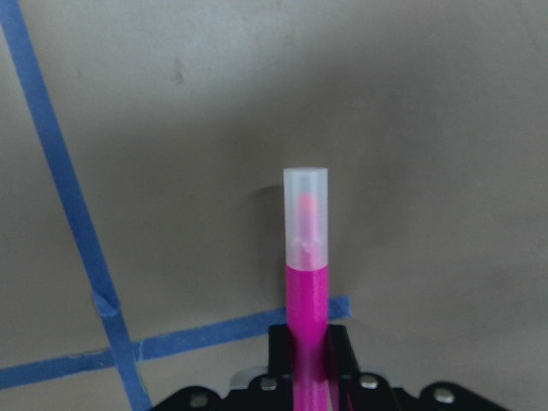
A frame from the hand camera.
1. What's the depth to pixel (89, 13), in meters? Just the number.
0.160
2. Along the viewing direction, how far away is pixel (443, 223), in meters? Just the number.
0.161
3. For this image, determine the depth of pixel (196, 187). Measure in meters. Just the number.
0.166
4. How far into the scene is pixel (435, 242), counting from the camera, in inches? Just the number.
6.4
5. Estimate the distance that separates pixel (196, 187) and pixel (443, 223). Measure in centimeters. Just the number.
10.3
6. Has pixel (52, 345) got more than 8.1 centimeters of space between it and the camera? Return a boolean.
True
